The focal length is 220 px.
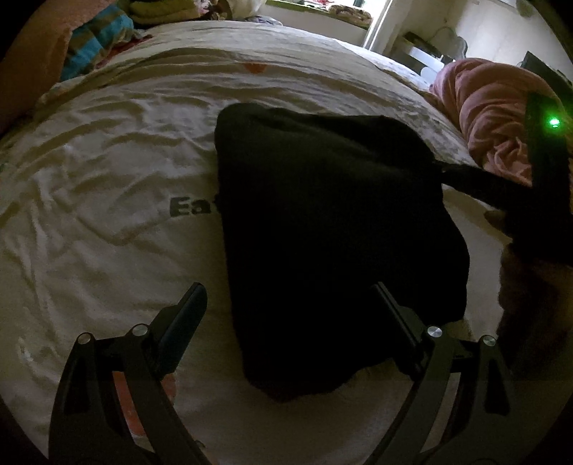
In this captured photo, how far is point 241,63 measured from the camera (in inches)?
13.51

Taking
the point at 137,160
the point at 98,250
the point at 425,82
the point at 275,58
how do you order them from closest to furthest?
the point at 98,250 → the point at 137,160 → the point at 275,58 → the point at 425,82

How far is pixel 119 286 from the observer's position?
13.0 centimetres

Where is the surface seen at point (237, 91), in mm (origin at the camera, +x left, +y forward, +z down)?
(79, 303, -222)

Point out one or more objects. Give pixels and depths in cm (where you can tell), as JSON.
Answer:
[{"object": "pink blanket", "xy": [494, 118]}, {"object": "black garment", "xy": [322, 228]}, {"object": "white printed bed sheet", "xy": [107, 179], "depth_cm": 17.1}]

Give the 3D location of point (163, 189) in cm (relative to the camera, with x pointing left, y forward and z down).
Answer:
(11.6, 18.3, -3.7)

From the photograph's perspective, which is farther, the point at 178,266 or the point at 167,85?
the point at 167,85

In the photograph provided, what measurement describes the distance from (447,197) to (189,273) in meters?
0.356

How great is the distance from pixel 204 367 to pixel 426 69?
2.800 m

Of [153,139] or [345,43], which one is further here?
[345,43]

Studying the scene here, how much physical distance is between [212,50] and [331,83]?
0.280 metres

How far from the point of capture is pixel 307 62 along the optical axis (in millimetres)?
495

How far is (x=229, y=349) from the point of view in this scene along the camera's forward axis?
0.127m

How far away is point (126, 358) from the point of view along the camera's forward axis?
0.050m

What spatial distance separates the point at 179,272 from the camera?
0.490 ft

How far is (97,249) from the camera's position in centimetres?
13.8

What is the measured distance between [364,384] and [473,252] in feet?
0.820

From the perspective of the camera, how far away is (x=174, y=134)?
8.72 inches
